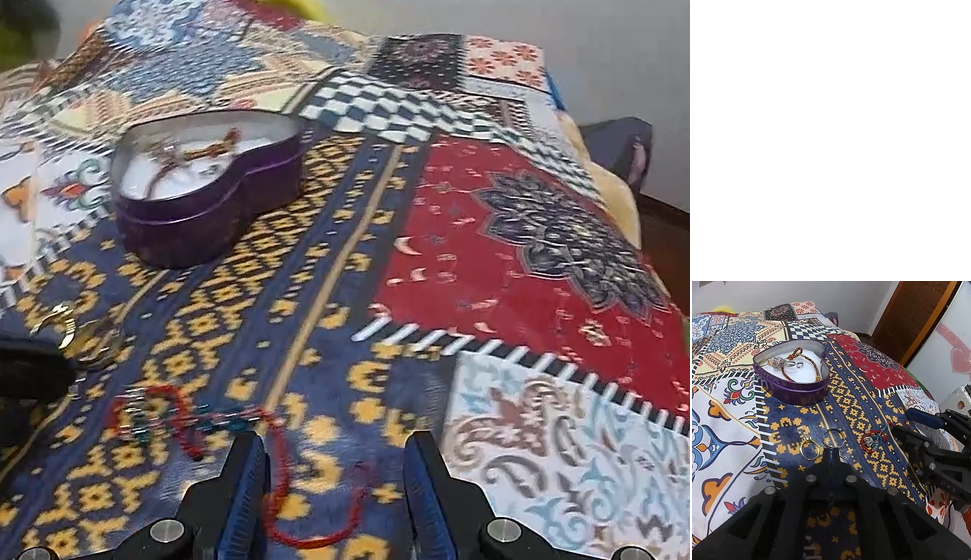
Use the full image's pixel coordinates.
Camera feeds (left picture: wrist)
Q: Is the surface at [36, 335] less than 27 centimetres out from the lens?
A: Yes
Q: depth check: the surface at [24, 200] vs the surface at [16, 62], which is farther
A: The surface at [16, 62]
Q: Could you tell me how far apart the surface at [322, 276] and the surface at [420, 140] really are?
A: 15.1 centimetres
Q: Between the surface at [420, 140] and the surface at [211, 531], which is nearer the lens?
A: The surface at [211, 531]
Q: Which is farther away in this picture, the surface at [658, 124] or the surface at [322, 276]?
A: The surface at [658, 124]
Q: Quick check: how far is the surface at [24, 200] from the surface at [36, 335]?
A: 10.7 centimetres
